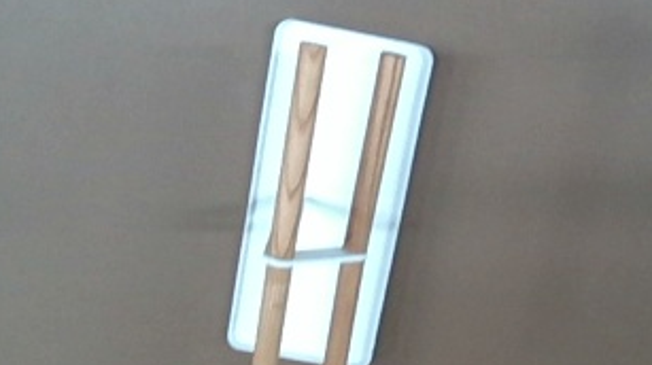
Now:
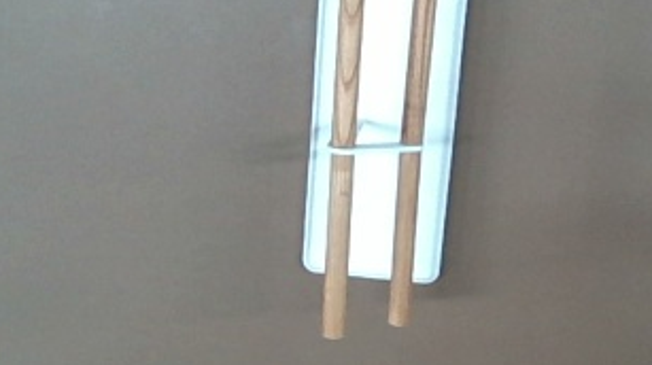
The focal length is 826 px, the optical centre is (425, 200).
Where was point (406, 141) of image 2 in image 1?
[350, 248]
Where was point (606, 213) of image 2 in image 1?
[549, 314]
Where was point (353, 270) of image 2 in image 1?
[280, 350]
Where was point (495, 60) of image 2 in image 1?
[451, 149]
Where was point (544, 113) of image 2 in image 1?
[497, 208]
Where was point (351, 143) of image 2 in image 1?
[290, 252]
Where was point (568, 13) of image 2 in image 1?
[532, 109]
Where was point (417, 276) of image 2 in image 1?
[347, 362]
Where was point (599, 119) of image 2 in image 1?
[553, 220]
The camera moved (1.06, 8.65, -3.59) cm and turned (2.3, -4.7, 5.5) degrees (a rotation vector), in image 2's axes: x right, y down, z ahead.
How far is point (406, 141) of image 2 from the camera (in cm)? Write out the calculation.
Same point in image 1: (350, 248)
Lens distortion: small
Corrected for the turn = (350, 248) rotated by (-2.3, 4.7, -5.5) degrees = (424, 285)
Parallax in y = 285 − 141 = 144 px
Pixels from centre = 285 − 200 = 85 px
Depth = (focal length × move down − pixels from centre × move ahead) ÷ parallax = (826 × 8.65 − 85 × (-3.59)) ÷ 144 = (7144.9 − (-305.15)) ÷ 144 = 7450.05 ÷ 144 = 51.7 cm
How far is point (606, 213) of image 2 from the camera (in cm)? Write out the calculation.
Same point in image 1: (549, 314)
Lens distortion: small
Corrected for the turn = (549, 314) rotated by (-2.3, 4.7, -5.5) degrees = (632, 334)
Parallax in y = 334 − 213 = 121 px
Pixels from centre = 334 − 200 = 134 px
Depth = (focal length × move down − pixels from centre × move ahead) ÷ parallax = (826 × 8.65 − 134 × (-3.59)) ÷ 121 = (7144.9 − (-481.06)) ÷ 121 = 7625.96 ÷ 121 = 63.0 cm
